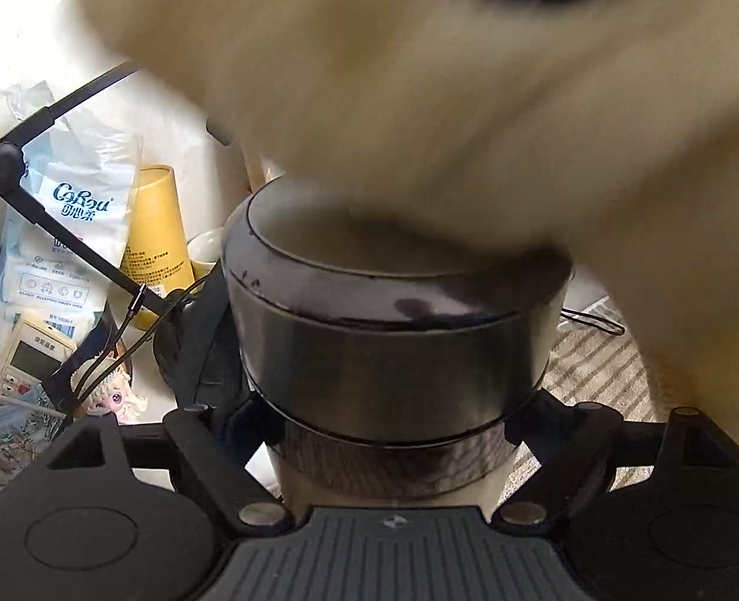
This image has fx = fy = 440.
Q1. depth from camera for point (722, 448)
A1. It's about 6.7 centimeters away.

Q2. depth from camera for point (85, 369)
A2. It's about 27.2 centimeters away.

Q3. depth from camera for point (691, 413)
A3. It's about 8.4 centimeters away.

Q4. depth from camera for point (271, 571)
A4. It's about 5.0 centimeters away.

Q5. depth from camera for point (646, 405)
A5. It's about 33.5 centimeters away.

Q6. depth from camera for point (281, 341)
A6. It's about 7.6 centimeters away.

